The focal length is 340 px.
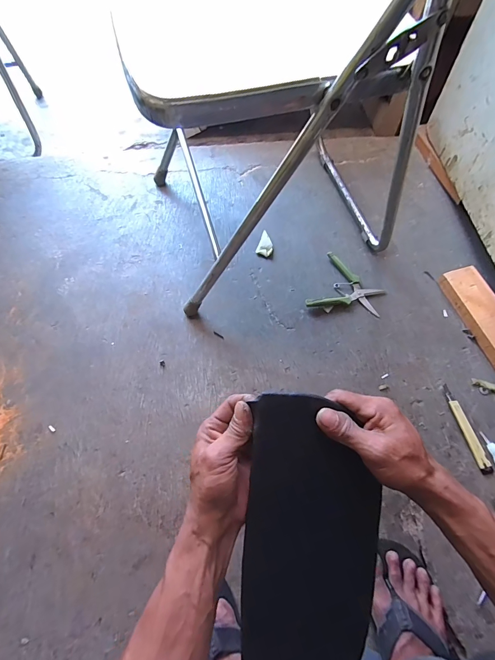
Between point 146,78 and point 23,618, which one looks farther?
point 146,78

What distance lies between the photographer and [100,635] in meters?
0.50

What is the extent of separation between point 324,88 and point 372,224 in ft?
1.48

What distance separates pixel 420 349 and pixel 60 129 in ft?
4.46

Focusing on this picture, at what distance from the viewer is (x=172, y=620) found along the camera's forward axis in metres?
0.29

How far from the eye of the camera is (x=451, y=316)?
729mm

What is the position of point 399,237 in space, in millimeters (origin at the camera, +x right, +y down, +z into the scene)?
(365, -222, 811)

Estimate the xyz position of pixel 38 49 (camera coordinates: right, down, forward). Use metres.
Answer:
(-0.737, -0.988, 1.192)

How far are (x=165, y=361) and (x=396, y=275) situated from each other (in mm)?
545

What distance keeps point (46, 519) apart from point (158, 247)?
583 mm

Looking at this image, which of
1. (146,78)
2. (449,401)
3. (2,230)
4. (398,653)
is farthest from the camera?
(2,230)

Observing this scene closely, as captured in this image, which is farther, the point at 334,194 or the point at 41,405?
the point at 334,194

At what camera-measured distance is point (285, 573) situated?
350 mm

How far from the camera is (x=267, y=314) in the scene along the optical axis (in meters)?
0.73

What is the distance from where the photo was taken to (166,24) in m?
0.67

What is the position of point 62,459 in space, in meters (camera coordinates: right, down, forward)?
(-0.328, 0.230, 0.602)

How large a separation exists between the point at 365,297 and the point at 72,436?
648 mm

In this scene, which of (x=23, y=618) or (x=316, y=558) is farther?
(x=23, y=618)

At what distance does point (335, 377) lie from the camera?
0.67 m

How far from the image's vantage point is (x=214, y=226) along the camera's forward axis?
842 millimetres

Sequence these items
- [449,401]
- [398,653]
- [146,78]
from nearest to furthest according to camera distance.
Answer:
[398,653] → [449,401] → [146,78]

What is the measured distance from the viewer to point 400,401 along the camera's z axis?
2.143 ft

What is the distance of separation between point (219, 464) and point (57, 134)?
4.410 ft
